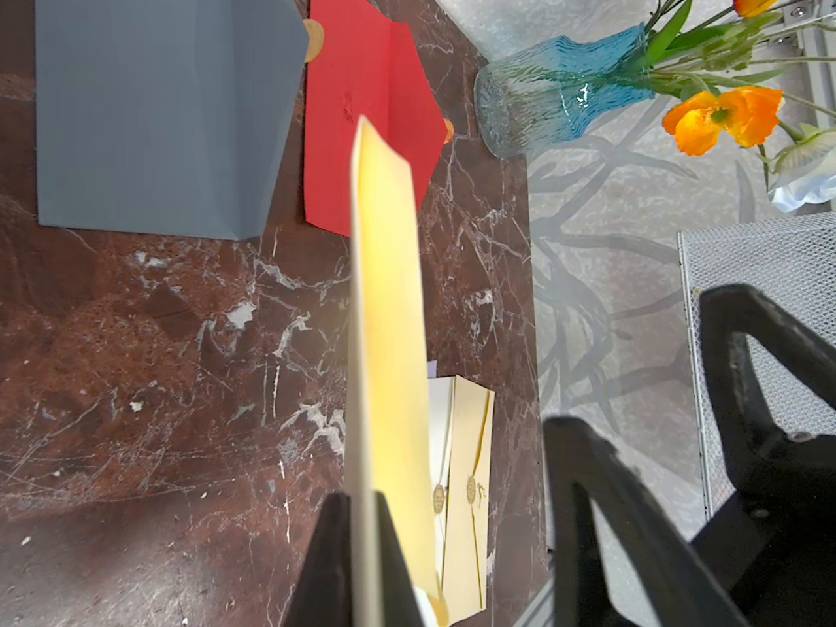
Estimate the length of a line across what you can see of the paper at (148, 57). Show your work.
Actual size ~ 13.8 cm
Opposite edges: (36, 57), (304, 57)
Size in the image = 304 - 36 = 268 px
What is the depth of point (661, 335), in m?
0.68
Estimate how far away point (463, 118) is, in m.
0.57
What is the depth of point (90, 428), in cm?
21.2
